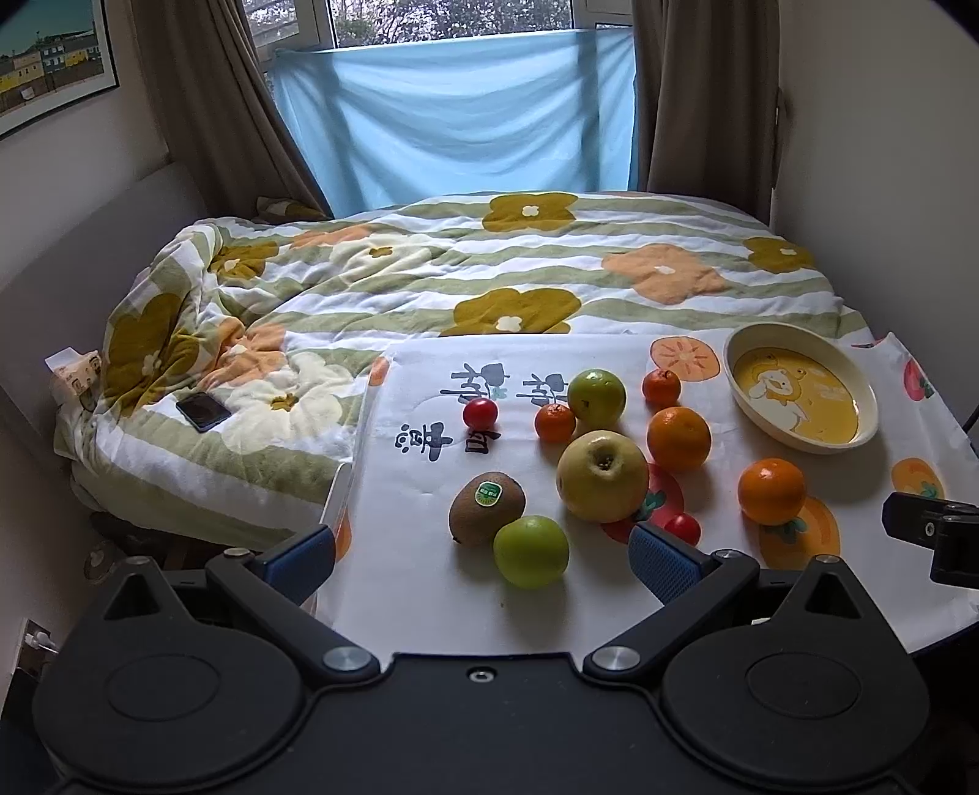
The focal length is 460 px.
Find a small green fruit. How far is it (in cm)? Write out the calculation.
Location: (532, 553)
Edge pixels: (498, 568), (565, 535)
Apparent size = √((565 - 498)² + (568 - 535)²) = 75 px
Real size ≈ 5.1 cm
Depth = focal length · real size / apparent size = 460 · 5.1 / 75 = 31.3 cm
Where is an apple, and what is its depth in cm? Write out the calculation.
Location: (603, 473)
Edge pixels: (602, 430), (602, 522)
Apparent size = 522 - 430 = 92 px
Real size ≈ 6.9 cm
Depth = focal length · real size / apparent size = 460 · 6.9 / 92 = 34.5 cm
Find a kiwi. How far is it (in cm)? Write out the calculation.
Location: (491, 501)
Edge pixels: (452, 535), (515, 481)
Apparent size = √((515 - 452)² + (535 - 481)²) = 83 px
Real size ≈ 6.3 cm
Depth = focal length · real size / apparent size = 460 · 6.3 / 83 = 34.9 cm
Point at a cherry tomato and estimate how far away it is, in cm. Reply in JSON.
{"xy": [481, 412], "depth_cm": 42.1}
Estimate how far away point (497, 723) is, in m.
0.050
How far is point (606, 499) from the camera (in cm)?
32.0
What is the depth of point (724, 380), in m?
0.444
